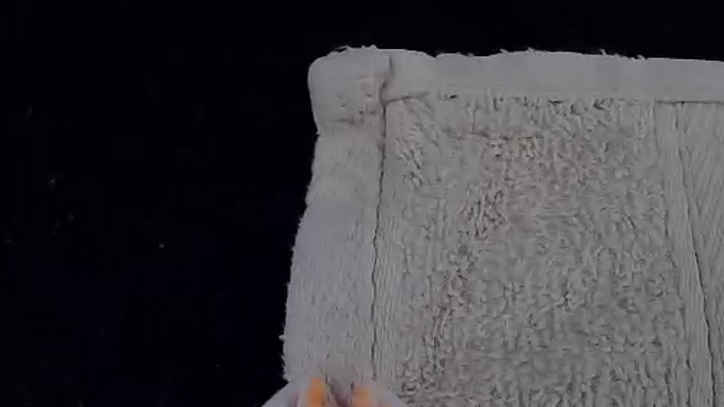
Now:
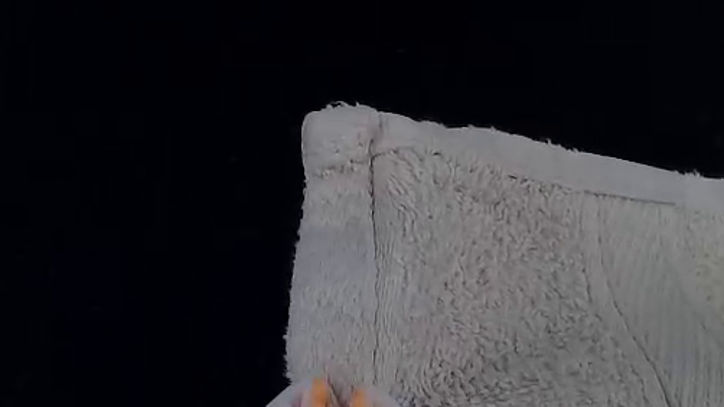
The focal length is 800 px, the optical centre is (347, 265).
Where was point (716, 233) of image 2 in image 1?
out of view
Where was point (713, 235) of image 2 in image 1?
out of view
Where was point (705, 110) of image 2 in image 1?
out of view
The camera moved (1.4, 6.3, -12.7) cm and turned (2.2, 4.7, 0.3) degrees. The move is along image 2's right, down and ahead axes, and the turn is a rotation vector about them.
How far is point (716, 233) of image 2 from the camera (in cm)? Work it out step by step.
Same point in image 1: out of view, so can't triangulate
Depth: about 16.3 cm
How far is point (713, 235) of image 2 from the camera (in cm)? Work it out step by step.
Same point in image 1: out of view, so can't triangulate
Depth: about 16.3 cm
